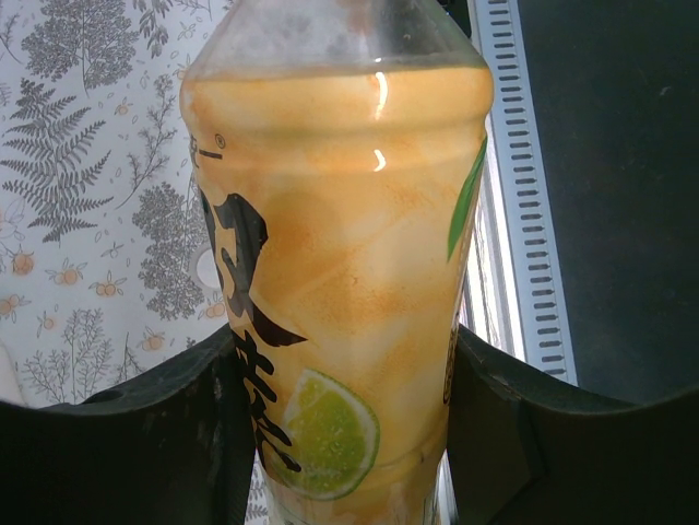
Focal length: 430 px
(1) If you measured from the camera, would the amber bottle located at (340, 286) or the point at (49, 55) be closer? Reply in plain English.
Solution: The amber bottle located at (340, 286) is nearer.
(2) What distance is the point at (76, 51) from the camera at? In centimetres, please. Reply in plain English.
Solution: Maybe 39.5 centimeters.
(3) Camera-wise, the point at (591, 152) or the point at (341, 461), which is closer? Reply in plain English.
Solution: I'd say the point at (341, 461).
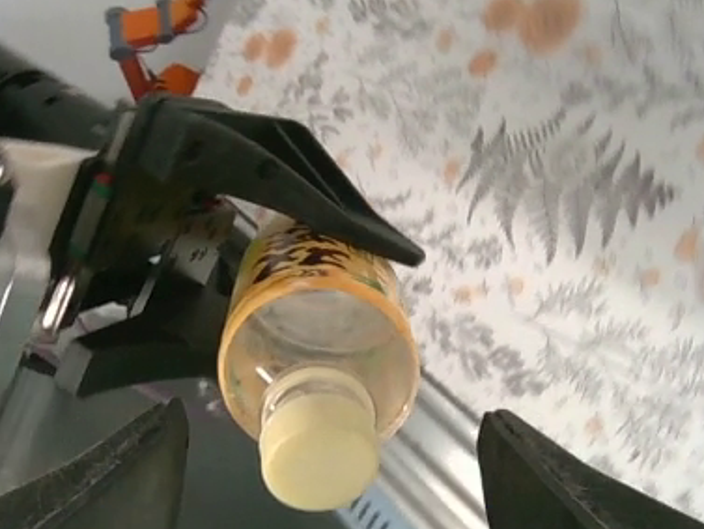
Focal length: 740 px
(4) If you measured from the camera, would the pale cap located at (320, 447) or the point at (490, 322) be closer? Reply in plain English.
Solution: The pale cap located at (320, 447) is nearer.
(5) What distance is the point at (357, 206) from the camera at? In centimetres, please. Reply in plain English.
Solution: Maybe 29.4 centimeters.
(6) Camera-wise, the point at (161, 36) or the point at (452, 169), which is closer? Reply in plain English.
Solution: I'd say the point at (452, 169).
